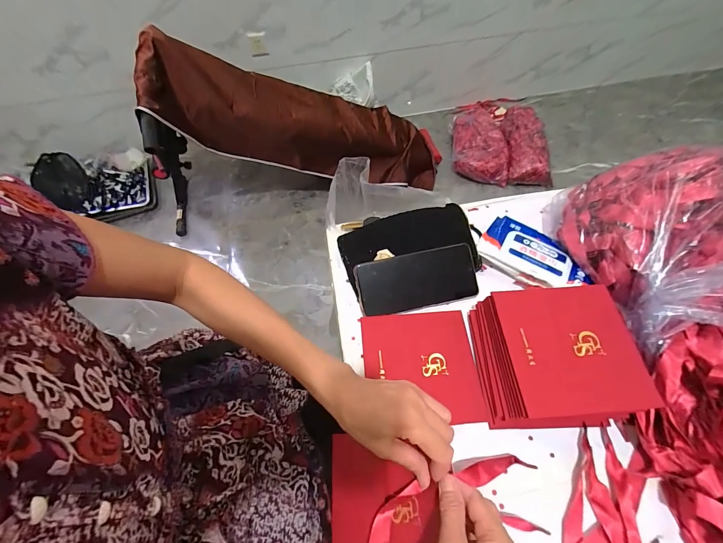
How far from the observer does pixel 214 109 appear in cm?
121.6

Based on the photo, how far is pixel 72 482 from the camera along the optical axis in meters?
0.192

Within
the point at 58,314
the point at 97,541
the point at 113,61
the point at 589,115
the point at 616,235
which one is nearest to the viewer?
the point at 97,541

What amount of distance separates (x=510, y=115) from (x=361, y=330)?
5.449 ft

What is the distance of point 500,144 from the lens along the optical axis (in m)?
1.510

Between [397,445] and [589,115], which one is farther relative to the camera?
[589,115]

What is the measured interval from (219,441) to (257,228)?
1.288m

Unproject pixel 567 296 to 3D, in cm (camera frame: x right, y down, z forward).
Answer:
(24.5, 2.9, 37.8)

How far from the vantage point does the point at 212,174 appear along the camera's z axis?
1.723 meters

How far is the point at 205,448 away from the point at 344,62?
5.821 ft

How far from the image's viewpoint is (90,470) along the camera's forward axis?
203 millimetres

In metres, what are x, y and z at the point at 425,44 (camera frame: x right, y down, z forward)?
(0.311, -1.110, 1.554)

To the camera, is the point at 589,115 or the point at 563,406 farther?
the point at 589,115

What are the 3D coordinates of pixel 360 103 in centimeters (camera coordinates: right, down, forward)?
(-0.5, -84.8, 160.3)

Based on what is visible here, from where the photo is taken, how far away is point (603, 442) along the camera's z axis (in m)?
0.356

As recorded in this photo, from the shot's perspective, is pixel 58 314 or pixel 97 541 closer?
pixel 97 541

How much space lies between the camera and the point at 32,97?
1.411 m

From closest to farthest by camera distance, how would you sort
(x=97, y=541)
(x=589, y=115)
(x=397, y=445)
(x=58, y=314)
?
(x=97, y=541) → (x=58, y=314) → (x=397, y=445) → (x=589, y=115)

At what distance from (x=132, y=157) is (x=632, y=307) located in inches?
79.53

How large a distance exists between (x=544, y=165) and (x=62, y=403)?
1.787 metres

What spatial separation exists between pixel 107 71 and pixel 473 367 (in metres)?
1.910

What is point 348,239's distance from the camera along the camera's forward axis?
48.4 centimetres

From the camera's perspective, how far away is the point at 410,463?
302mm
